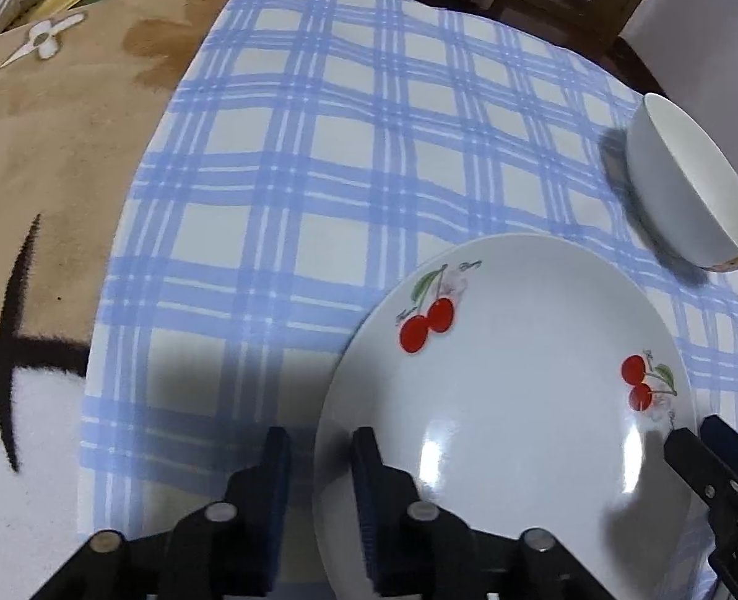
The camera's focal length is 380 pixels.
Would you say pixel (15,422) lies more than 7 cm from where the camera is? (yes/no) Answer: yes
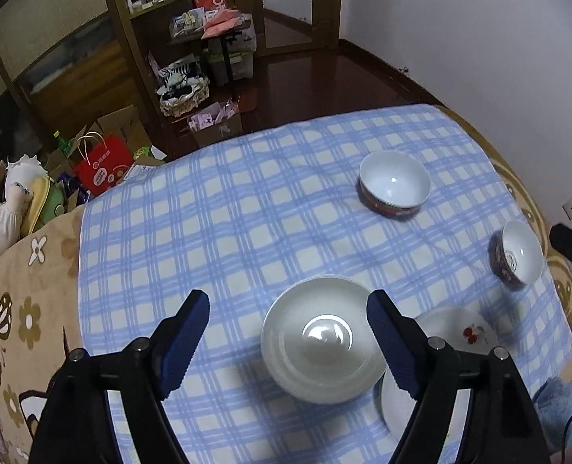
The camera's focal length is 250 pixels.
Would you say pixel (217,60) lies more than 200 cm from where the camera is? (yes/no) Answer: no
